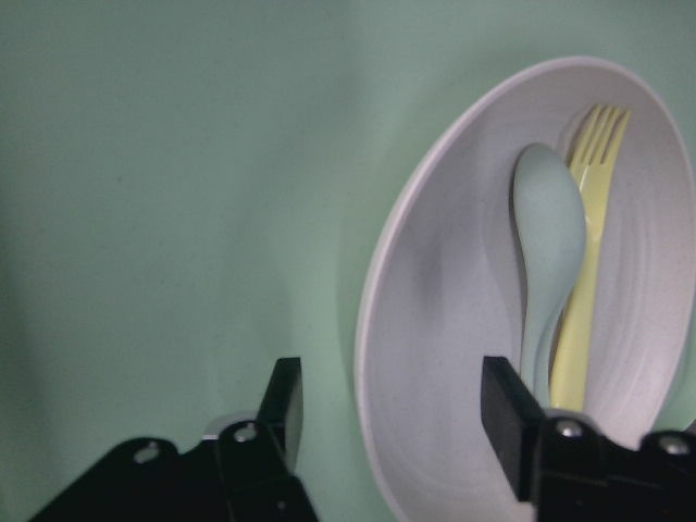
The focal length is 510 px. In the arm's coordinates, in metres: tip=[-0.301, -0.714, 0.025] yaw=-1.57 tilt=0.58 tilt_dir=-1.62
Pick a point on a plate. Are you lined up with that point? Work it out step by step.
Plate: pixel (443, 294)
Going straight down, the gripper lands at: (372, 369)
Gap right in the image ~ 0.033 m
Gap up in the image ~ 0.019 m
Image right, in the arm's axes = (cos(yaw), sin(yaw)) = (cos(-1.57), sin(-1.57)) = (0.001, -1.000)
Image up, in the arm's axes = (-sin(yaw), cos(yaw)) = (1.000, 0.001)
Move = gap right * image right + gap up * image up = 0.033 * (0.001, -1.000) + 0.019 * (1.000, 0.001) = (0.019, -0.033) m
New position = tip + move = (-0.301, -0.714) + (0.019, -0.033) = (-0.282, -0.747) m
Distance to move = sqrt(0.019**2 + (-0.033)**2) = 0.038 m
Lined up (within 0.02 m)? 0.038 >= 0.02, so no
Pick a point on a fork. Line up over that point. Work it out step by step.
Fork: pixel (595, 152)
Going straight down, the gripper lands at: (372, 369)
Gap right in the image ~ 0.109 m
Gap up in the image ~ 0.067 m
Image right, in the arm's axes = (cos(yaw), sin(yaw)) = (cos(-1.57), sin(-1.57)) = (0.001, -1.000)
Image up, in the arm's axes = (-sin(yaw), cos(yaw)) = (1.000, 0.001)
Move = gap right * image right + gap up * image up = 0.109 * (0.001, -1.000) + 0.067 * (1.000, 0.001) = (0.067, -0.109) m
New position = tip + move = (-0.301, -0.714) + (0.067, -0.109) = (-0.234, -0.823) m
Distance to move = sqrt(0.067**2 + (-0.109)**2) = 0.128 m
Lined up already (within 0.02 m)? 0.128 >= 0.02, so no
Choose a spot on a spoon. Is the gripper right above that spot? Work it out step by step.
Spoon: pixel (549, 211)
Going straight down, the gripper lands at: (372, 369)
Gap right in the image ~ 0.070 m
Gap up in the image ~ 0.047 m
Image right, in the arm's axes = (cos(yaw), sin(yaw)) = (cos(-1.57), sin(-1.57)) = (0.001, -1.000)
Image up, in the arm's axes = (-sin(yaw), cos(yaw)) = (1.000, 0.001)
Move = gap right * image right + gap up * image up = 0.070 * (0.001, -1.000) + 0.047 * (1.000, 0.001) = (0.047, -0.070) m
New position = tip + move = (-0.301, -0.714) + (0.047, -0.070) = (-0.254, -0.784) m
Distance to move = sqrt(0.047**2 + (-0.070)**2) = 0.084 m
Lined up (within 0.02 m)? 0.084 >= 0.02, so no
